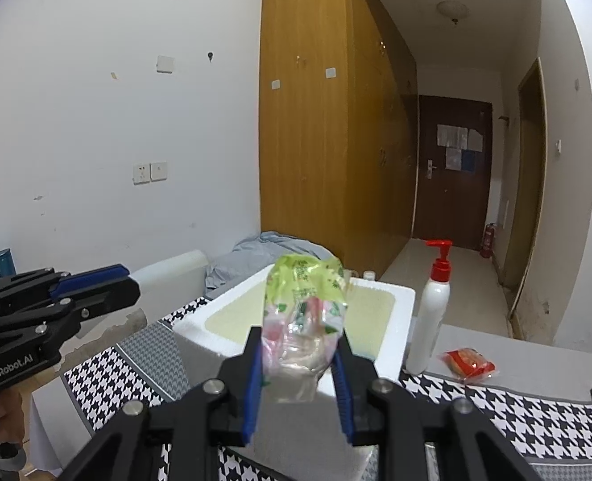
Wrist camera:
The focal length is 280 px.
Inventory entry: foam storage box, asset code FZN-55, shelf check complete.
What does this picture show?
A gripper holds a small clear plastic package with a green and pink print in front of an open white box on a table, with a hallway behind.
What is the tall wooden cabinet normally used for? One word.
Storage
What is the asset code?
The asset code is FZN-55.
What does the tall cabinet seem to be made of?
It seems to be made of wood.
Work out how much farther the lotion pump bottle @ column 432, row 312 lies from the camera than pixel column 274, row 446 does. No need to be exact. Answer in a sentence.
How much farther the lotion pump bottle @ column 432, row 312 is than pixel column 274, row 446 from the camera: 0.13 metres.
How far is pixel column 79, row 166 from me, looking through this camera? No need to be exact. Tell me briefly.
Pixel column 79, row 166 sits 0.76 metres from the camera.
